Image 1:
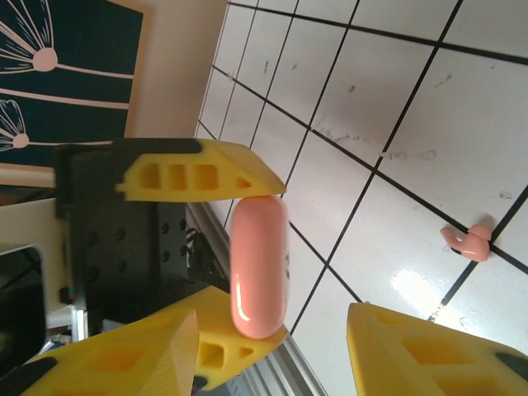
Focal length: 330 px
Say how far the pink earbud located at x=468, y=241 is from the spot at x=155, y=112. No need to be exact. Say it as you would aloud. fifty-nine centimetres
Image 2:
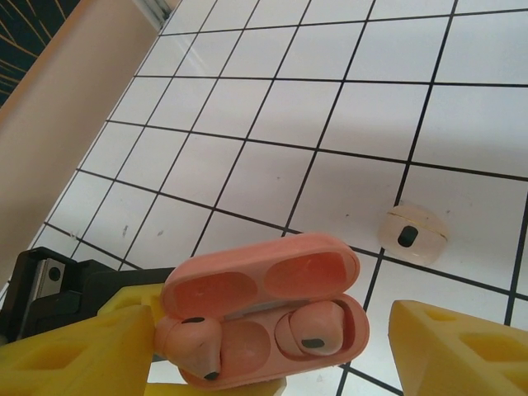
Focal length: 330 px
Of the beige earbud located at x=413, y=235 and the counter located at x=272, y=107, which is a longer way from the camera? the counter
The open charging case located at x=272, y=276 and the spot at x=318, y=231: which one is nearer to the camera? the open charging case located at x=272, y=276
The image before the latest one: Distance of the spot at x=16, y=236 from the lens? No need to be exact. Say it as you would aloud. thirteen centimetres
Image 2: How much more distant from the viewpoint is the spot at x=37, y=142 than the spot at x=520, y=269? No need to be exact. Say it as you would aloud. thirty-one centimetres
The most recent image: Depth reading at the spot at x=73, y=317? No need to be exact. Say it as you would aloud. eleven centimetres
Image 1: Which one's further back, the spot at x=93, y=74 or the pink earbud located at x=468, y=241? the spot at x=93, y=74
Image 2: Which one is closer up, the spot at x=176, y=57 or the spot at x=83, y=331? the spot at x=83, y=331
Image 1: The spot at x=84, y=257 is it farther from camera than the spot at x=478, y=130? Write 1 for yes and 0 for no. 0
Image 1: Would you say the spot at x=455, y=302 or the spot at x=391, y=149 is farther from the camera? the spot at x=391, y=149
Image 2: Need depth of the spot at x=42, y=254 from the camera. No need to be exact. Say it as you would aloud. fourteen centimetres
